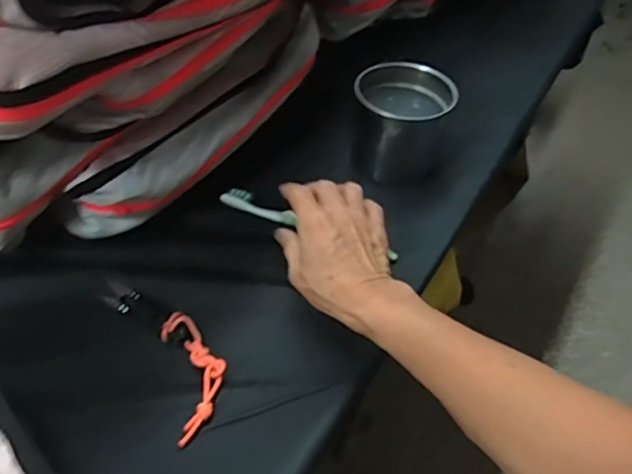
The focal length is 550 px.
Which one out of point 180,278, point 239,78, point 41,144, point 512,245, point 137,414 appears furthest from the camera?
point 512,245

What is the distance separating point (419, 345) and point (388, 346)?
0.076 ft

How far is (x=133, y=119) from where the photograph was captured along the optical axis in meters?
0.475

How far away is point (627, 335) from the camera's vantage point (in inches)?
56.04

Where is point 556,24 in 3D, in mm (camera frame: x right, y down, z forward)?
(442, -390, 1007)

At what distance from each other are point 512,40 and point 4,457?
1.014m

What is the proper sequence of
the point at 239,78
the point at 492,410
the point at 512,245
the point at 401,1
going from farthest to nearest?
the point at 512,245 → the point at 401,1 → the point at 239,78 → the point at 492,410

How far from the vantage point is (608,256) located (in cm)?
160.2

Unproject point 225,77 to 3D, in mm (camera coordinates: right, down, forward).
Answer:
(-90, -159, 544)

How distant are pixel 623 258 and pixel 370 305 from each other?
1465 millimetres

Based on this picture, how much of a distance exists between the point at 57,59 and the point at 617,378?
4.453 ft

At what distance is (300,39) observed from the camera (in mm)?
588

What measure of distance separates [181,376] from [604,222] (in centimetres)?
144.2

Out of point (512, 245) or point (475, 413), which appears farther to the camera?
point (512, 245)

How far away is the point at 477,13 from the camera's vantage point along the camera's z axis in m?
1.003

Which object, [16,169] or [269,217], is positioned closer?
[16,169]

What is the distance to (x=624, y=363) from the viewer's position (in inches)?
52.29

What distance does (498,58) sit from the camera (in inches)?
40.32

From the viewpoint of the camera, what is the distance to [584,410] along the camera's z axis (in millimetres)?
323

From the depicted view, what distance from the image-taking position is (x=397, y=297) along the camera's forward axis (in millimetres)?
403

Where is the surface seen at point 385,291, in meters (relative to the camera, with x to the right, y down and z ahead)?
(0.051, 0.041, 0.405)

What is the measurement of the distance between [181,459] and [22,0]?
0.323 metres
